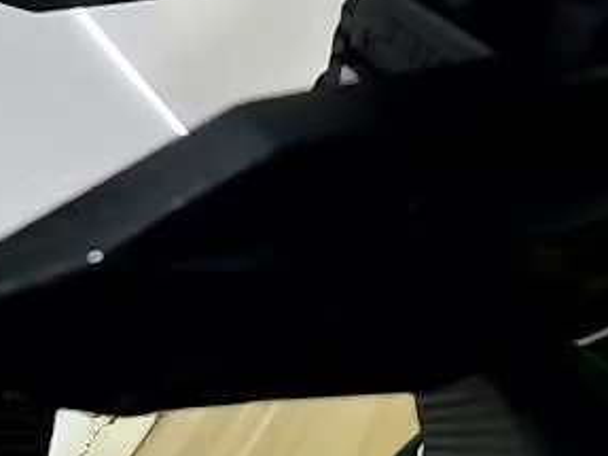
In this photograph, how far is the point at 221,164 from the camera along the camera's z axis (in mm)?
58

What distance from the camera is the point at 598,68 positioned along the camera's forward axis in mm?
77

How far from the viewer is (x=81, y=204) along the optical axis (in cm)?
5.9

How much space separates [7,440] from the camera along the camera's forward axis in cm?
6.4
